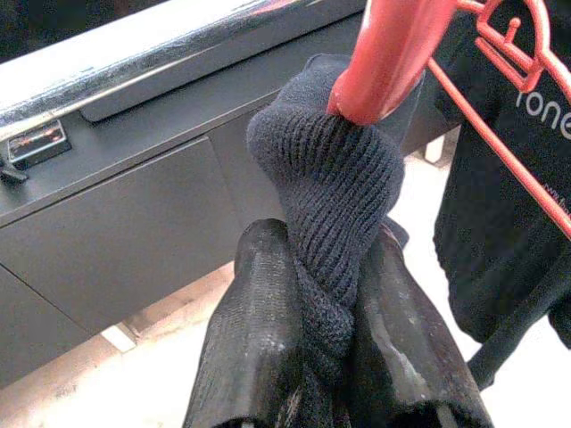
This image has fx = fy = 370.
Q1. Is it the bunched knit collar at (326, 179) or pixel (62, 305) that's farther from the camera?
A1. Pixel (62, 305).

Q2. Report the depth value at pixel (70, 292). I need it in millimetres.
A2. Roughly 649 mm.

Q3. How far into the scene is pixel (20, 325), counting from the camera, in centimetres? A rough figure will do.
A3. Roughly 64 cm.

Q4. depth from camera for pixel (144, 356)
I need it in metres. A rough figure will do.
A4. Roughly 0.92 m.

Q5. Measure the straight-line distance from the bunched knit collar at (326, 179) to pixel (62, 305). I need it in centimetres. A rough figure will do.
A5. Roughly 75 cm.

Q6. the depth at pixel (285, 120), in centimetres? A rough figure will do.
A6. Roughly 7 cm.

